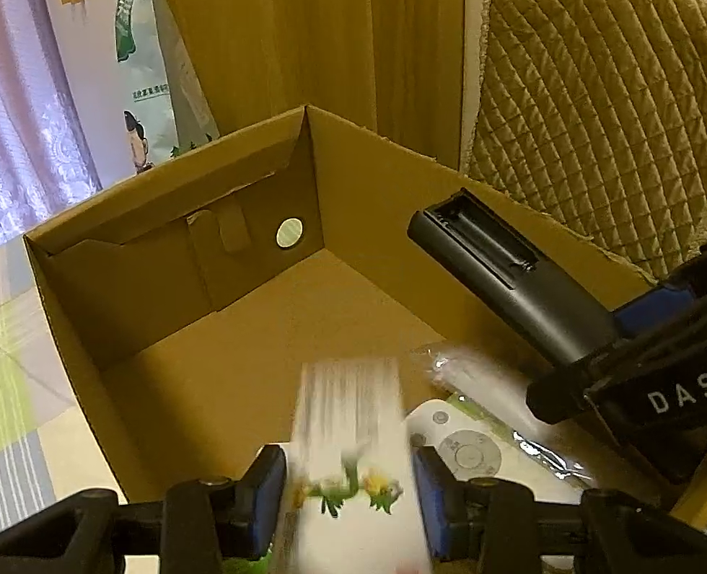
measured depth of pixel [515, 465]:
24.2 cm.
camera-to-pixel [269, 185] distance:
37.1 cm.
depth offset pixel [675, 34] relative to pixel [427, 314]:
12.7 cm.
